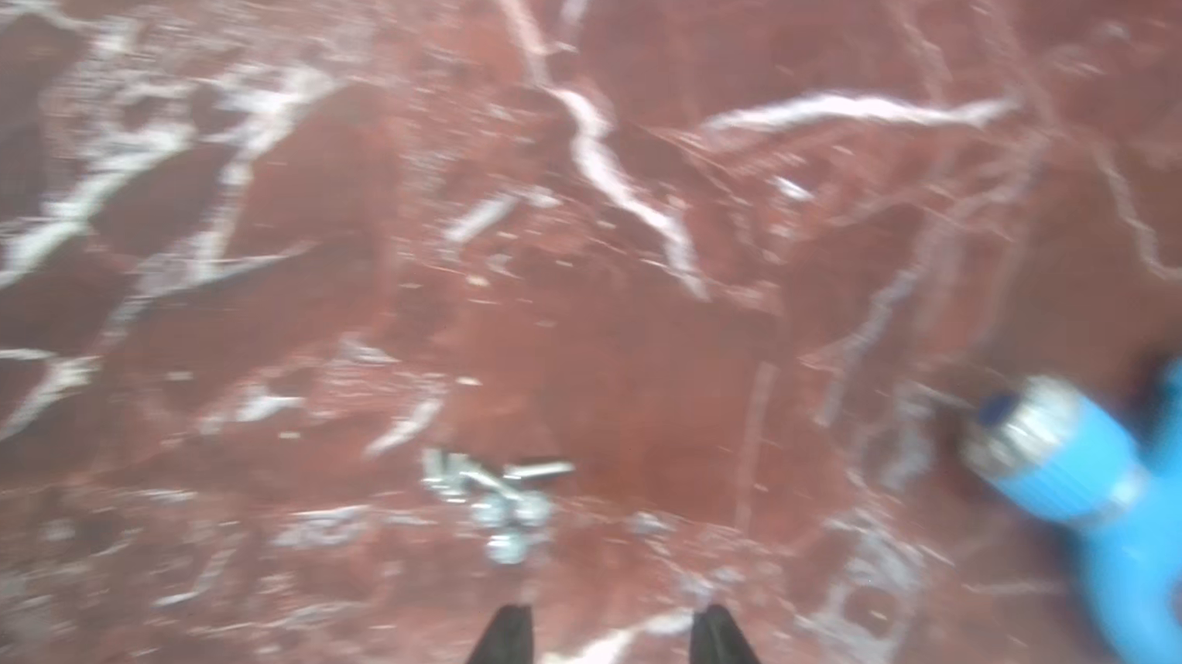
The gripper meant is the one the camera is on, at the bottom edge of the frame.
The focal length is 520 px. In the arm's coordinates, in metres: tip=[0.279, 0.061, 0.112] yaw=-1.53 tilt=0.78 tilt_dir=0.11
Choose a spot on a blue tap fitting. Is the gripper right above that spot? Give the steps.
Blue tap fitting: pixel (1046, 445)
Where the gripper would land: (630, 573)
Gap right in the image: about 0.127 m
Gap up in the image: about 0.038 m
Image right, in the arm's axes = (cos(yaw), sin(yaw)) = (cos(-1.53), sin(-1.53)) = (0.041, -0.999)
Image up, in the arm's axes = (-sin(yaw), cos(yaw)) = (0.999, 0.041)
Move = gap right * image right + gap up * image up = 0.127 * (0.041, -0.999) + 0.038 * (0.999, 0.041) = (0.043, -0.125) m
New position = tip + move = (0.279, 0.061) + (0.043, -0.125) = (0.322, -0.064) m
Distance to move = sqrt(0.043^2 + (-0.125)^2) = 0.132 m
Lined up (within 0.02 m)? 0.132 >= 0.02, so no
